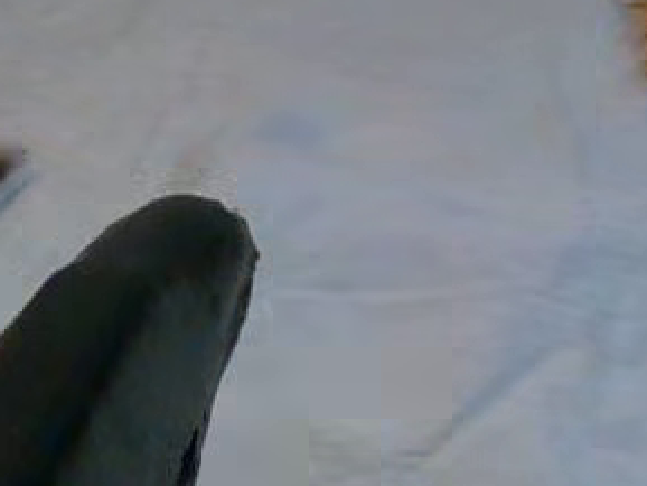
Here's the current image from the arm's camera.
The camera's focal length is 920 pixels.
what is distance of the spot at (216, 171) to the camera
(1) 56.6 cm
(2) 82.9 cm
(1)
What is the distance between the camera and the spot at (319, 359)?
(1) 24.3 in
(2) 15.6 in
(2)
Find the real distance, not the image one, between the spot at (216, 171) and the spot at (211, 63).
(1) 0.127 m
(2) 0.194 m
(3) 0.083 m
(2)
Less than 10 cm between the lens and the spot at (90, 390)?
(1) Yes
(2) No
(1)
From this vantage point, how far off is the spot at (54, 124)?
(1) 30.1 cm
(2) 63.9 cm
(2)
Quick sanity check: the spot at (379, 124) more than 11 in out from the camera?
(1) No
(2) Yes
(2)
